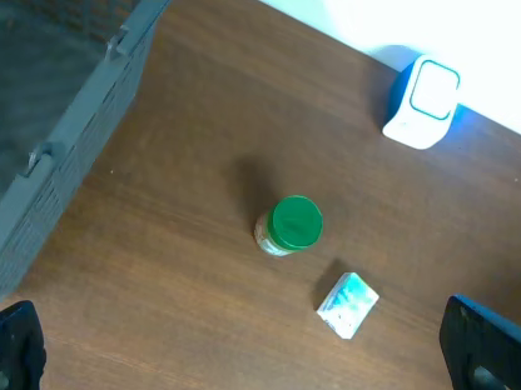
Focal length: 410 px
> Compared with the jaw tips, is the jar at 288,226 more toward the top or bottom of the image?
Top.
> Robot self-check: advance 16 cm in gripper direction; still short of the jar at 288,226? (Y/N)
Y.
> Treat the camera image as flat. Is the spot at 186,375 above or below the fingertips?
Below.
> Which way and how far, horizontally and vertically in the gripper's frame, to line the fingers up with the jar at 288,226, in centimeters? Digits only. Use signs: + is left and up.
-5.3, -20.1
